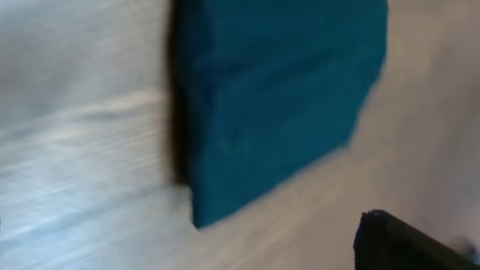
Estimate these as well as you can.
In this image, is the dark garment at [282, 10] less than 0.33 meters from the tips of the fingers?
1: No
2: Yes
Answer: 2: Yes
